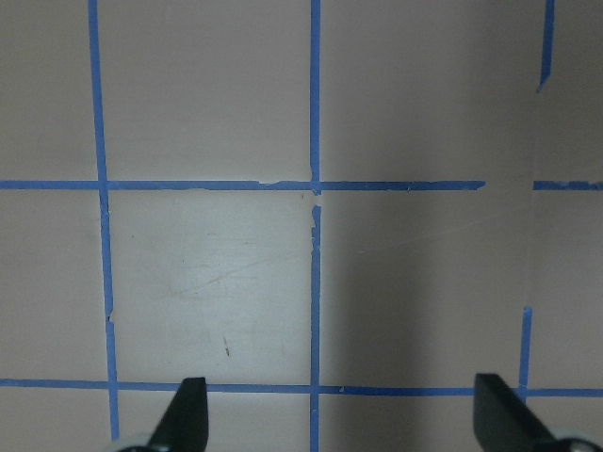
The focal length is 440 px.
Input: Quick one: depth of the point at x=481, y=62?
Output: 46.1 cm
Input: please estimate depth for the point at x=365, y=79
Output: 46.7 cm
Input: Where along the depth axis is the point at x=224, y=149, counting from the camera?
Output: 48.1 cm
Input: From the camera, how far is the point at x=40, y=276?
Output: 50.6 cm
Input: how far apart the point at x=224, y=149 and the point at x=217, y=275
Output: 14.3 cm
Input: distance from camera to the point at x=217, y=275?
Output: 49.9 cm
Input: Find the depth of the point at x=522, y=122.
Output: 46.7 cm
